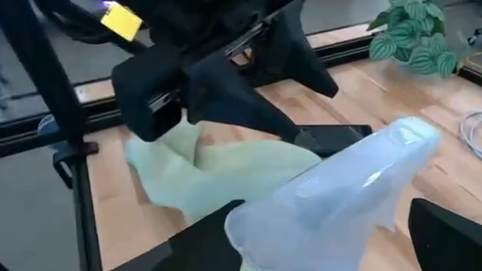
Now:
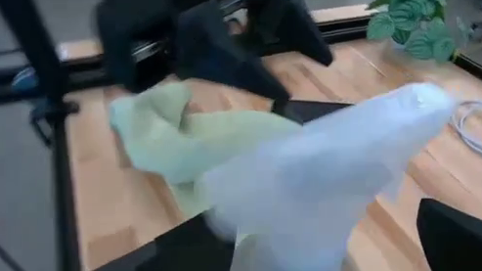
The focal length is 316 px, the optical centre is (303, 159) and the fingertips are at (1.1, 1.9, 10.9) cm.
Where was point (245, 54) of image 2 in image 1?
[254, 97]
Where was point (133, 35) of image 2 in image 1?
[147, 91]
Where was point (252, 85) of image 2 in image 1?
[262, 125]
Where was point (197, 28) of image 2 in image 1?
[207, 78]
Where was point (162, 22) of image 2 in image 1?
[174, 77]
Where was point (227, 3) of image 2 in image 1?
[233, 47]
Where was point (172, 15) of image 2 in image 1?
[183, 67]
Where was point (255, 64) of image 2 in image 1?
[264, 106]
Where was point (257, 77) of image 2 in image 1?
[267, 119]
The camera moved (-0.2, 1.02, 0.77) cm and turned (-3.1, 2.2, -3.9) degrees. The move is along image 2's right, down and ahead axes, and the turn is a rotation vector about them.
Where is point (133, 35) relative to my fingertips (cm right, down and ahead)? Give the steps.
In image 1: (147, 91)
Lens distortion: small
Corrected for the turn = (147, 91) rotated by (3.1, -2.2, 3.9) degrees = (135, 60)
Parallax in y = 60 - 35 = 25 px
Pixels from centre = 60 - 159 = -99 px
Depth = (focal length · move down - pixels from centre · move ahead) / parallax = (316 · 1.02 - (-99) · 0.77) / 25 = (322.32 - (-76.23)) / 25 = 398.55 / 25 = 15.9 cm
Right of the camera = (x - centre x) · depth / focal length = (133 - 303) · 15.9 / 316 = -8.6 cm
Down from the camera = (y - centre y) · depth / focal length = (35 - 159) · 15.9 / 316 = -6.2 cm
From the fingertips = (right, down, depth) - fingertips = (-8.6, -6.2, 15.9) - (1.1, 1.9, 10.9) = (-9.7, -8.1, 5.0) cm
Is that point where the fingertips would close? no
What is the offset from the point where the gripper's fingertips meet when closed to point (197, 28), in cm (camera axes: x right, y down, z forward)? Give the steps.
In image 1: (207, 78)
Lens distortion: small
Corrected for the turn = (207, 78) rotated by (3.1, -2.2, 3.9) degrees = (198, 51)
Parallax in y = 51 - 28 = 23 px
Pixels from centre = 51 - 159 = -108 px
Depth = (focal length · move down - pixels from centre · move ahead) / parallax = (316 · 1.02 - (-108) · 0.77) / 23 = (322.32 - (-83.16)) / 23 = 405.48 / 23 = 17.6 cm
Right of the camera = (x - centre x) · depth / focal length = (197 - 303) · 17.6 / 316 = -5.9 cm
Down from the camera = (y - centre y) · depth / focal length = (28 - 159) · 17.6 / 316 = -7.3 cm
From the fingertips = (right, down, depth) - fingertips = (-5.9, -7.3, 17.6) - (1.1, 1.9, 10.9) = (-7.0, -9.2, 6.7) cm
Is that point where the fingertips would close? no
